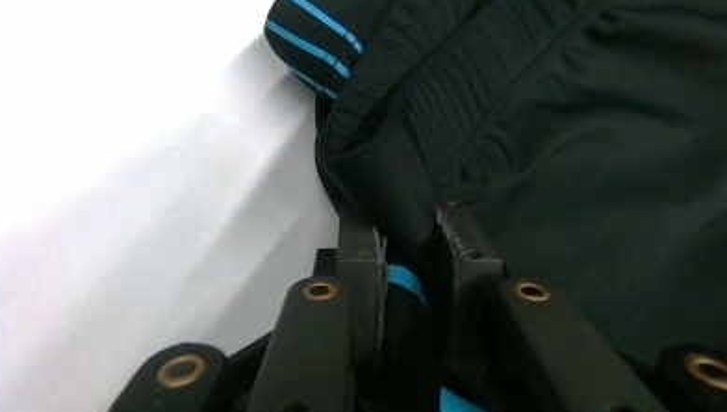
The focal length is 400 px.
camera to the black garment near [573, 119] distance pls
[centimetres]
It's 15.5 centimetres away.

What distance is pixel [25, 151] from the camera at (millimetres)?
That's 113 millimetres.

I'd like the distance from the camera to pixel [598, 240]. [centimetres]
It's 13.2 centimetres away.

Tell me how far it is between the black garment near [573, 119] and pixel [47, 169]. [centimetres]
Straight line: 17.8 centimetres.

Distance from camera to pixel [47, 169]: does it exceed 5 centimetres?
Yes

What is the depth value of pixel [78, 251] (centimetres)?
10.7 centimetres from the camera.

